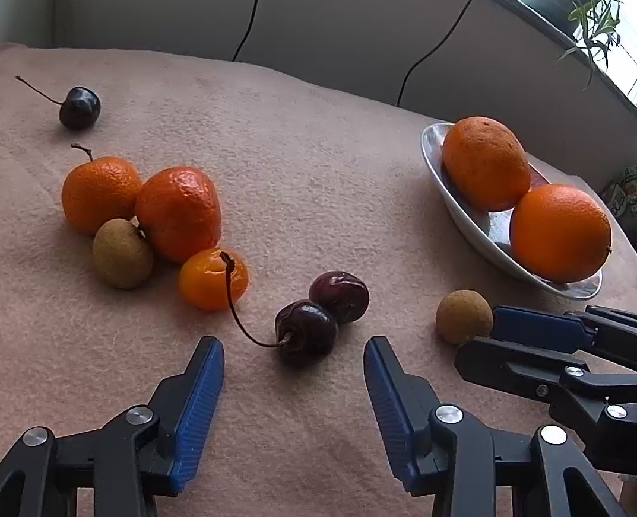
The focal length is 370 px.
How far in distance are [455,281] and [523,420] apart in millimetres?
87

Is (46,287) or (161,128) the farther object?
(161,128)

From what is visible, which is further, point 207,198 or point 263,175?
point 263,175

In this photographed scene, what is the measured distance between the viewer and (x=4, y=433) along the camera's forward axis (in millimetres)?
75

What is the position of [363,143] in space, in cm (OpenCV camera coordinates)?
(3.5, -8.6, 26.5)

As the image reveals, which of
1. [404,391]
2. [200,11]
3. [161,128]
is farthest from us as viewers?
[200,11]

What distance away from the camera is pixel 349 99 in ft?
1.043

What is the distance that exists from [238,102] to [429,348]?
0.209m

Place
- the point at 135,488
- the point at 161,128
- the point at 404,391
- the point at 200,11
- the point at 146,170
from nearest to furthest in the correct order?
1. the point at 135,488
2. the point at 404,391
3. the point at 146,170
4. the point at 161,128
5. the point at 200,11

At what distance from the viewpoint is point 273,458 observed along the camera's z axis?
0.353ft

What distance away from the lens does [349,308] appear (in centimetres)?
14.4

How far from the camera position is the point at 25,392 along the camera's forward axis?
0.288 feet

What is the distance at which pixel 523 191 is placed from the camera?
22.3cm

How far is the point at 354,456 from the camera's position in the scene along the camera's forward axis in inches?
4.59

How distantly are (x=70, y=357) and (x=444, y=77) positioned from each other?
1.795 feet

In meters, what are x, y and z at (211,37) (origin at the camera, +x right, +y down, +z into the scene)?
(-0.129, -0.276, 0.379)

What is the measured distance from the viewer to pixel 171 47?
0.378m

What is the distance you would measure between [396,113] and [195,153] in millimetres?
220

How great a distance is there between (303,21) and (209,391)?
0.436 metres

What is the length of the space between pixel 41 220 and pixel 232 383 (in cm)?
11.5

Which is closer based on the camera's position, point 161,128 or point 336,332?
point 336,332

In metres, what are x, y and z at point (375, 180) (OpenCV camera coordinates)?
(0.038, -0.052, 0.237)

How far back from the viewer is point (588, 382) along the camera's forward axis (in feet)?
0.299
